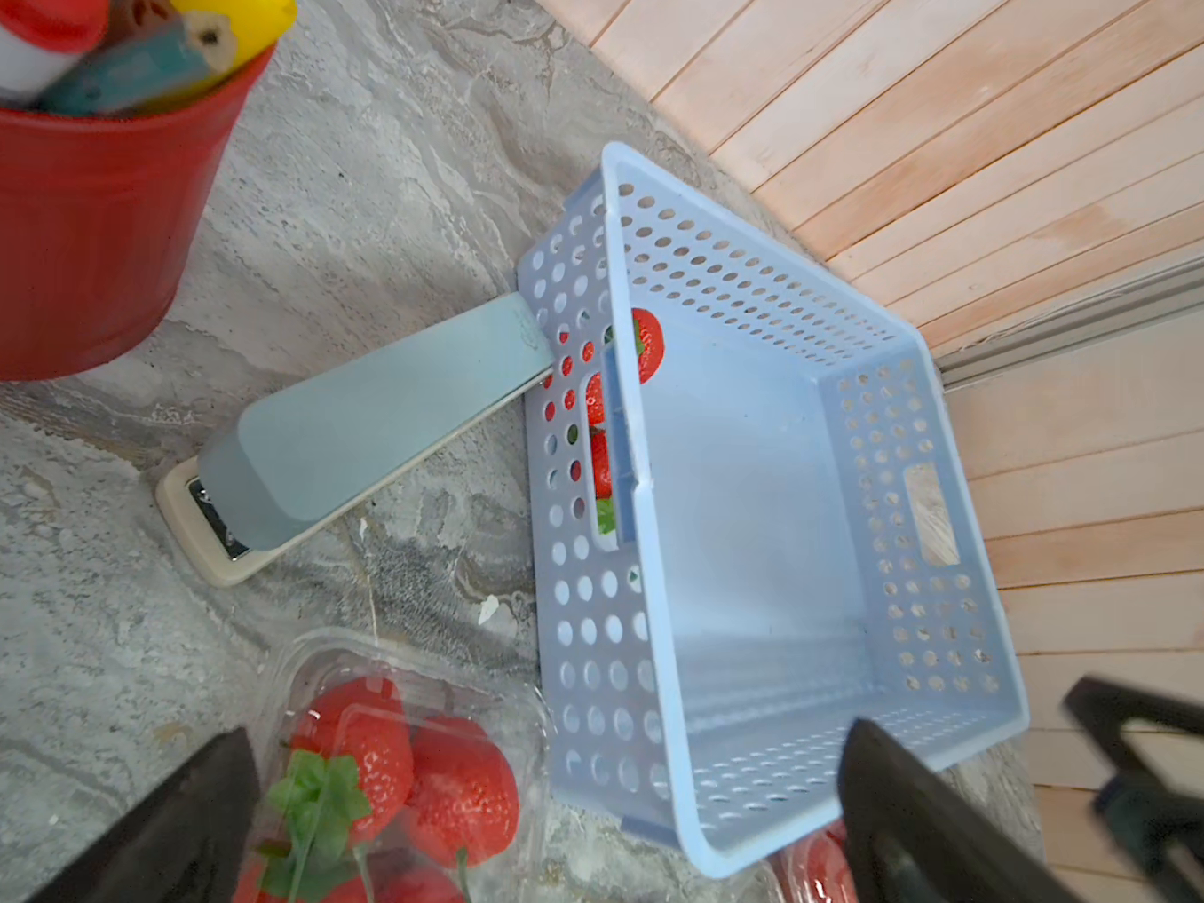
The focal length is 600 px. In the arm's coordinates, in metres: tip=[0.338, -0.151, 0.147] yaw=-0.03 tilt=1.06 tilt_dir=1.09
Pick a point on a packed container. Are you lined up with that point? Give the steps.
Packed container: pixel (337, 660)
Spot straight below the gripper: (326, 733)
Offset right in the image ≈ 0.013 m
Offset up in the image ≈ 0.019 m
Image right, in the arm's axes = (cos(yaw), sin(yaw)) = (cos(-0.03), sin(-0.03)) = (1.000, -0.030)
Image up, in the arm's axes = (-sin(yaw), cos(yaw)) = (0.030, 1.000)
Move = offset right × image right + offset up × image up = 0.013 × (1.000, -0.030) + 0.019 × (0.030, 1.000) = (0.014, 0.019) m
Target = tip + move = (0.338, -0.151) + (0.014, 0.019) = (0.352, -0.132) m
Distance to move = √(0.014² + 0.019²) = 0.024 m
Lined up (within 0.02 m)? 0.024 ≥ 0.02, so no
